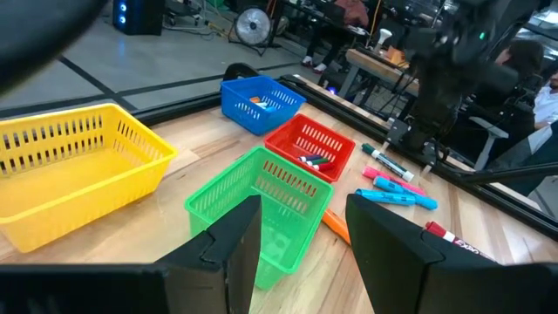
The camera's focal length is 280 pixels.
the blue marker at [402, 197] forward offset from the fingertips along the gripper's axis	33.0 centimeters
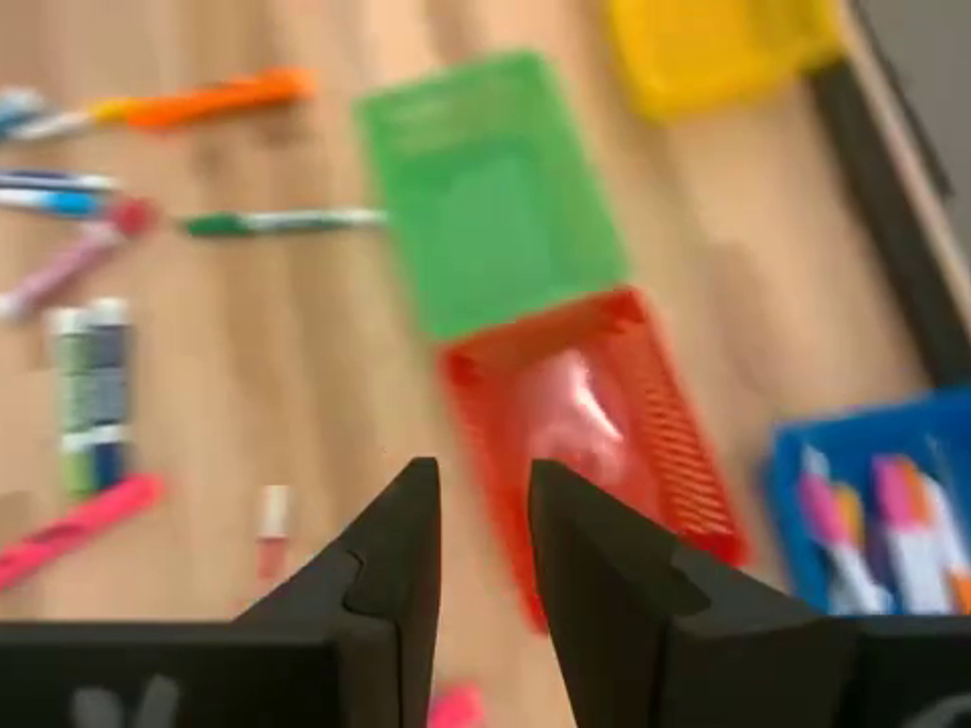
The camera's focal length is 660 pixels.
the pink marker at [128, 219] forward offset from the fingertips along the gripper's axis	34.1 centimeters
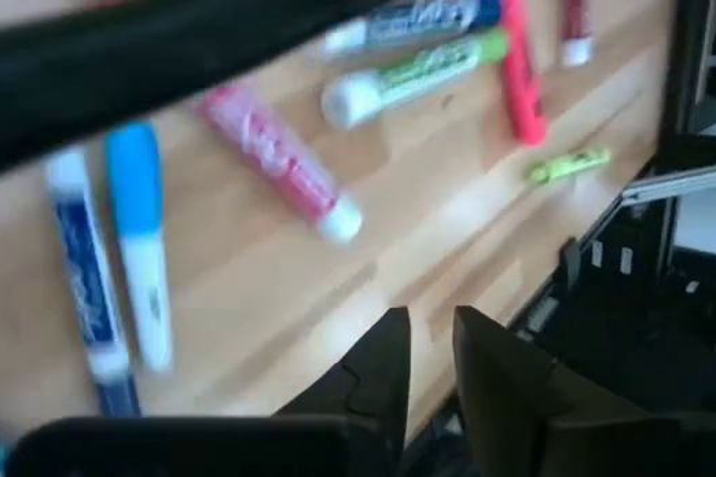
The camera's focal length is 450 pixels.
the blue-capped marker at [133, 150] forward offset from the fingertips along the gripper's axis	3.4 centimeters
